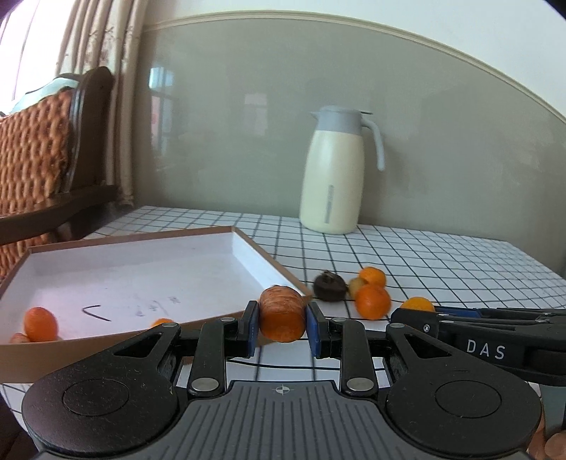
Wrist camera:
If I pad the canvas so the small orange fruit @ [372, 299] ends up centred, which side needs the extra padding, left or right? right
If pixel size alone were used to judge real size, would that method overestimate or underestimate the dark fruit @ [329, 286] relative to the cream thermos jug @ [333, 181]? overestimate
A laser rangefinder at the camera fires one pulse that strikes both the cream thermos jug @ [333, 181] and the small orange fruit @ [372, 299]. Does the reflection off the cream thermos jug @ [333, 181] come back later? yes
